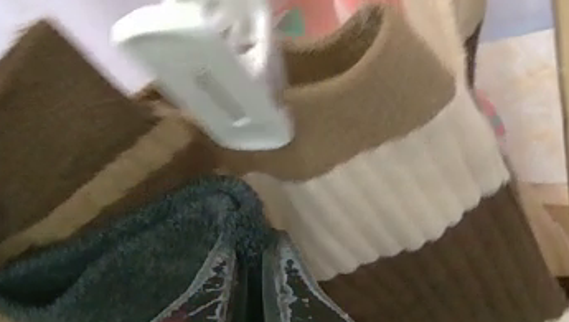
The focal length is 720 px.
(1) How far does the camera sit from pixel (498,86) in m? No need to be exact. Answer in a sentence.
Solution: From where the picture was taken, pixel (498,86) is about 0.56 m away.
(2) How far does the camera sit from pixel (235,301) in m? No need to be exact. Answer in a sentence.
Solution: From where the picture was taken, pixel (235,301) is about 0.11 m away.
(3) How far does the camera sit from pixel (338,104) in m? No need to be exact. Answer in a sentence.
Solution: From where the picture was taken, pixel (338,104) is about 0.14 m away.
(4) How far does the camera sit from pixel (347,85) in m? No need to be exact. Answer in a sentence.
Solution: From where the picture was taken, pixel (347,85) is about 0.14 m away.
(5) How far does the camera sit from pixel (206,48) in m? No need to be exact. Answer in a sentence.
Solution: From where the picture was taken, pixel (206,48) is about 0.11 m away.
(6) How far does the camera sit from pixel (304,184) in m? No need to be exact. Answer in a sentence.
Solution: From where the picture was taken, pixel (304,184) is about 0.15 m away.
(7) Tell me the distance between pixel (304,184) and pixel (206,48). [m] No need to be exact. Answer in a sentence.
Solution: Measured point to point, pixel (304,184) and pixel (206,48) are 0.05 m apart.
